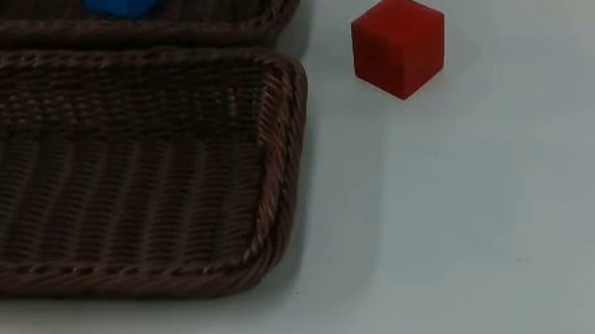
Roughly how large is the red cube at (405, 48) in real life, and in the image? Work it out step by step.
Real size ≈ 7.7 cm
Edge pixels: (352, 26), (444, 65)
Size in the image = sqrt((444 - 352)^2 + (65 - 26)^2) = 100 px
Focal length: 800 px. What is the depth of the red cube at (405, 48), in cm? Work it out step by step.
Distance = focal length * real size / size in the image = 800 * 7.7 / 100 = 61.6 cm
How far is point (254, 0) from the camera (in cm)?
65.5
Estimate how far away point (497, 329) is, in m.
0.460
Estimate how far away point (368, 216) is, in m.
0.520
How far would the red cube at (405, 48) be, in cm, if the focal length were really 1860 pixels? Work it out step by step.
Distance = focal length * real size / size in the image = 1860 * 7.7 / 100 = 143.2 cm
